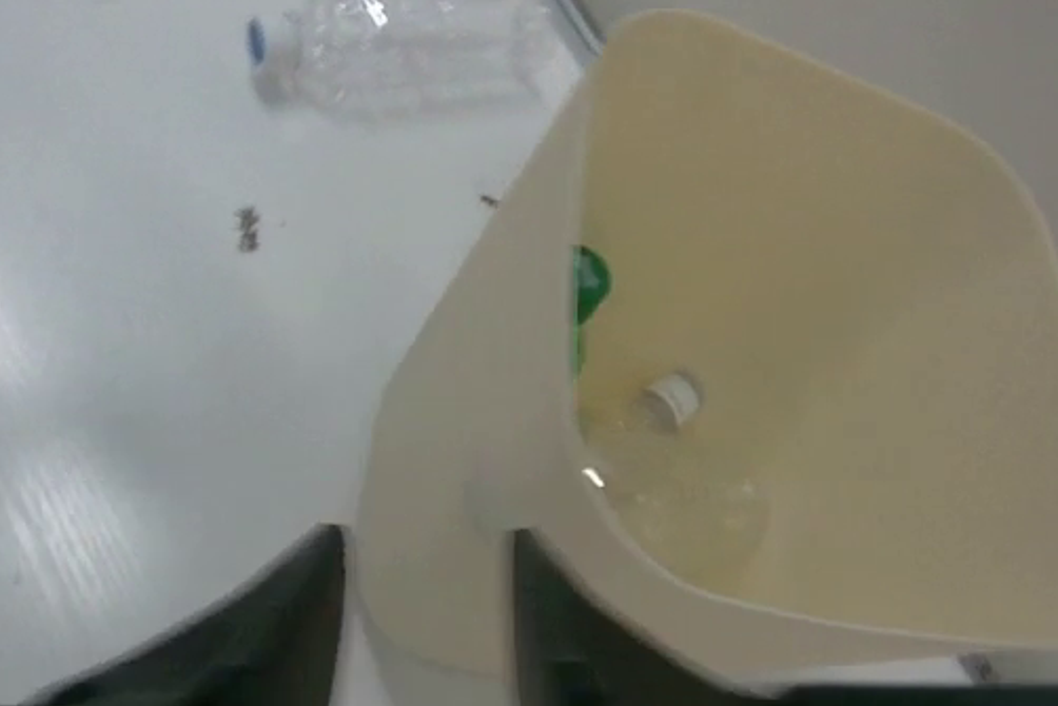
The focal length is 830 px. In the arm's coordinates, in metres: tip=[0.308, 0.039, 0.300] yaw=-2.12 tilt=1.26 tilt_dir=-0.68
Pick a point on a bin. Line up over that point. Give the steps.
Bin: pixel (820, 247)
Where the gripper would land: (211, 677)
Offset right in the picture ≈ 0.214 m
Offset up in the picture ≈ 0.174 m
Picture right, in the arm's axes = (cos(yaw), sin(yaw)) = (cos(-2.12), sin(-2.12)) = (-0.522, -0.853)
Picture up, in the arm's axes = (-sin(yaw), cos(yaw)) = (0.853, -0.522)
Move = offset right × picture right + offset up × picture up = 0.214 × (-0.522, -0.853) + 0.174 × (0.853, -0.522) = (0.037, -0.273) m
New position = tip + move = (0.308, 0.039) + (0.037, -0.273) = (0.345, -0.234) m
Distance to move = √(0.037² + (-0.273)²) = 0.275 m
Already lined up (within 0.02 m)? 0.275 ≥ 0.02, so no
